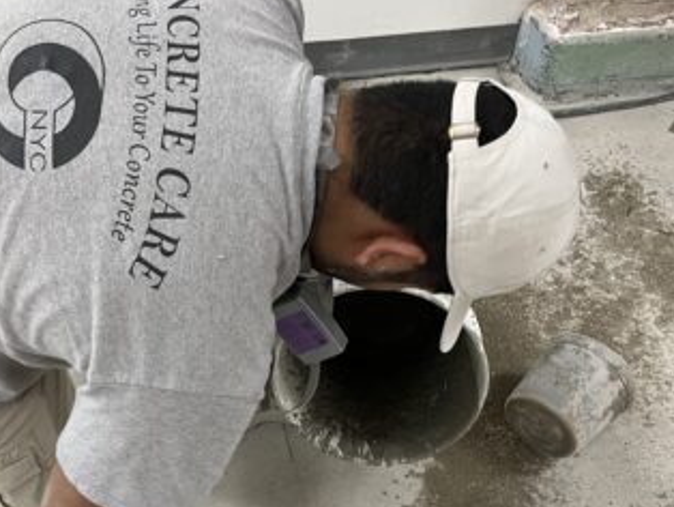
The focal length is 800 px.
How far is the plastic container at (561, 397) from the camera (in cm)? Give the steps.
Edge pixels: (613, 349), (525, 446)
Physical span ≈ 24.2 cm
Span in the image = √((613 − 525)² + (446 − 349)²) = 131 px
Distance from the camera = focal length × physical span / span in the image = 800 × 24.2 / 131 = 147.8 cm
